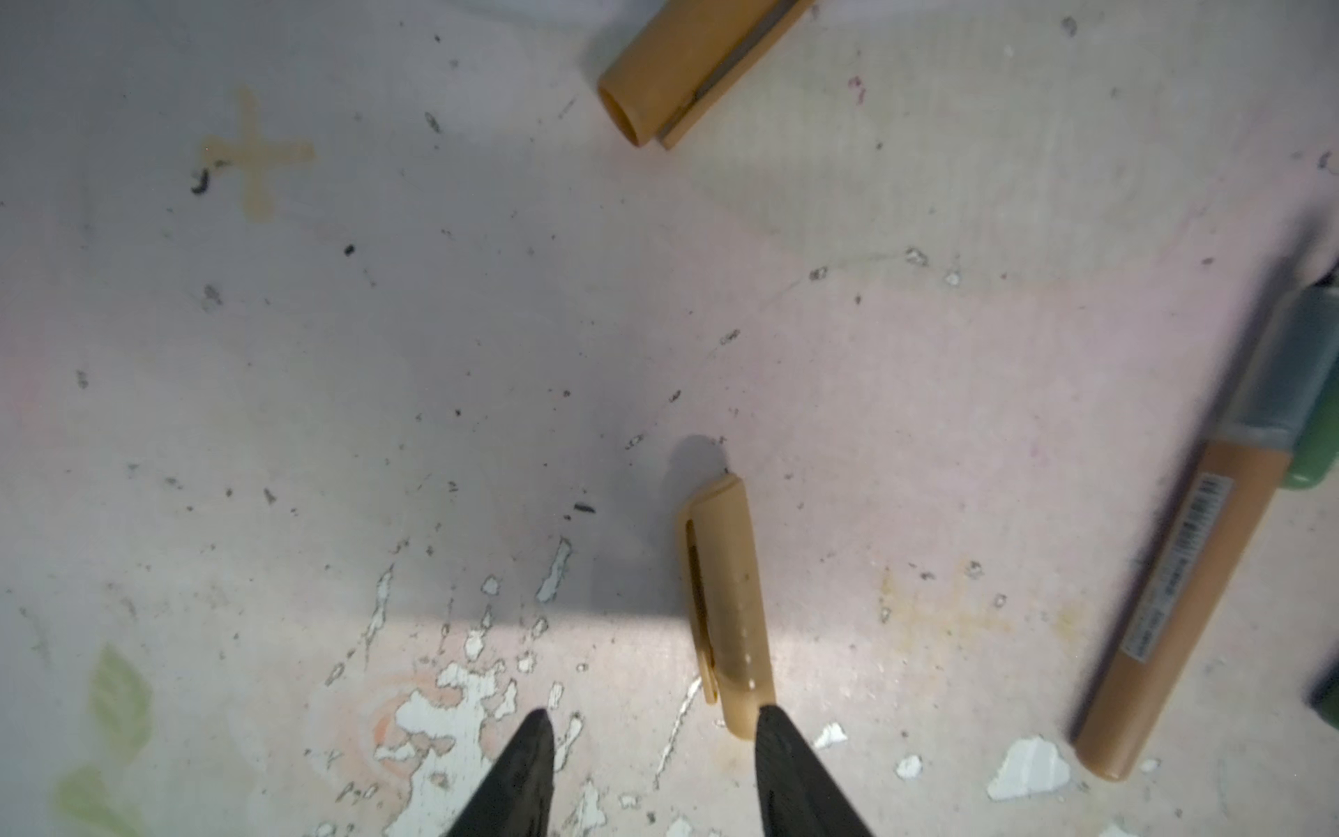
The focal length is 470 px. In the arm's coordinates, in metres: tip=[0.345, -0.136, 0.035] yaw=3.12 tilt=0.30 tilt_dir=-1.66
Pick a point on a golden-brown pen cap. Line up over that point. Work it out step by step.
Golden-brown pen cap: at (724, 602)
Spot straight below the gripper: (653, 652)
Offset right in the picture ≈ 0.016 m
Offset up in the picture ≈ 0.017 m
Picture right, in the arm's axes = (cos(yaw), sin(yaw)) = (cos(3.12), sin(3.12)) = (-1.000, 0.022)
Picture up, in the arm's axes = (-sin(yaw), cos(yaw)) = (-0.022, -1.000)
Move = offset right × picture right + offset up × picture up = 0.016 × (-1.000, 0.022) + 0.017 × (-0.022, -1.000) = (-0.016, -0.017) m
New position = tip + move = (0.345, -0.136) + (-0.016, -0.017) = (0.329, -0.153) m
Distance to move = √((-0.016)² + (-0.017)²) = 0.023 m
Lined up before the move (within 0.02 m)? 0.023 ≥ 0.02, so no
